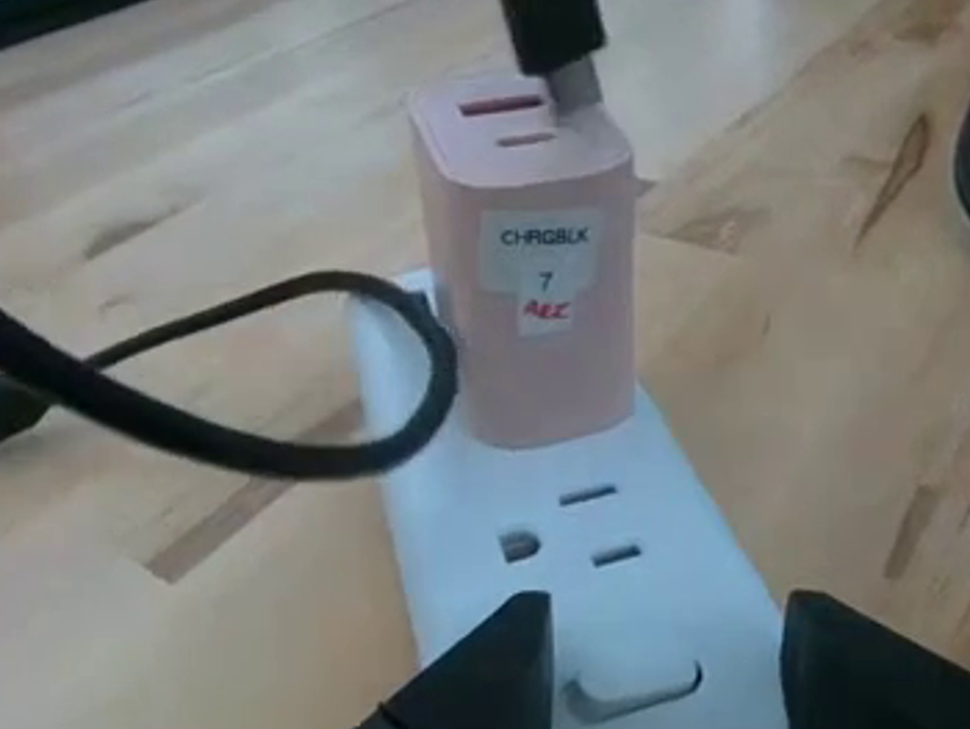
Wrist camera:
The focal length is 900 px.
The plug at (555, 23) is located 8.1 cm from the end effector's fingertips.
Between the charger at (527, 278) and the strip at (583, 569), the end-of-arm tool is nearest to the strip.
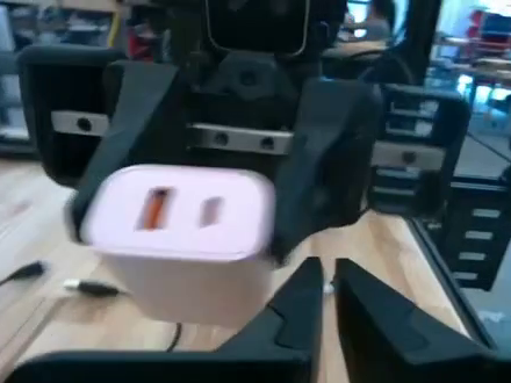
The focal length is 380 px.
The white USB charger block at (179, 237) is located 4.5 cm from the end effector's fingertips.
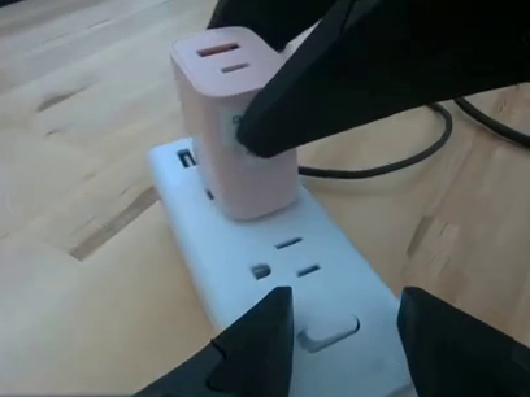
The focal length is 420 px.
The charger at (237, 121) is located 5.8 cm from the end effector's fingertips.
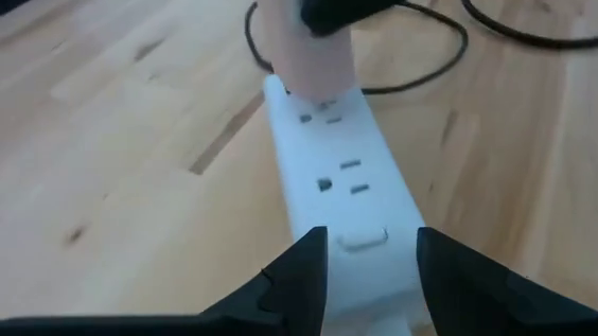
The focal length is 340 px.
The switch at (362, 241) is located 0.5 cm from the end effector's fingertips.
